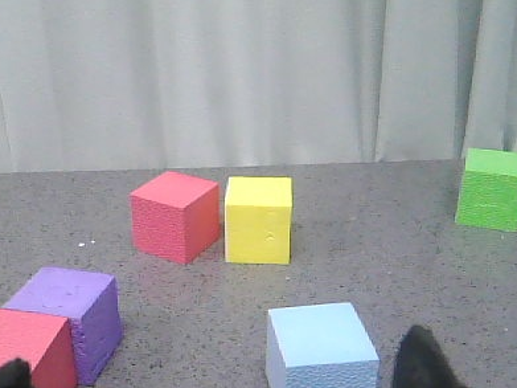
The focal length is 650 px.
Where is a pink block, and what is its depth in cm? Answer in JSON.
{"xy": [175, 208], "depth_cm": 57.7}
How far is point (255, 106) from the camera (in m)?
0.768
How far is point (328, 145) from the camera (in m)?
0.798
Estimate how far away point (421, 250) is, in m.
0.623
